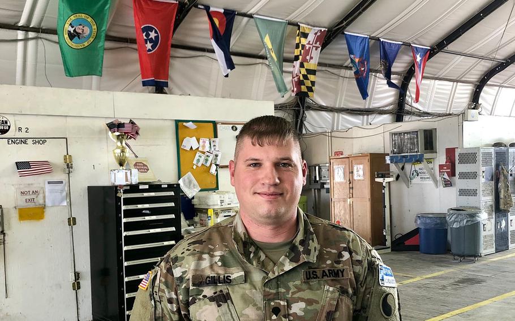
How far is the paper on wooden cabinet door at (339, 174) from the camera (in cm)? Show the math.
Endpoints: (338, 165), (339, 182)
True size ≈ 34.8 cm
Apparent size = sqrt((339 - 338)^2 + (182 - 165)^2) = 17 px
Focal length ≈ 450 px
Depth = focal length * true size / apparent size = 450 * 34.8 / 17 = 921.2 cm
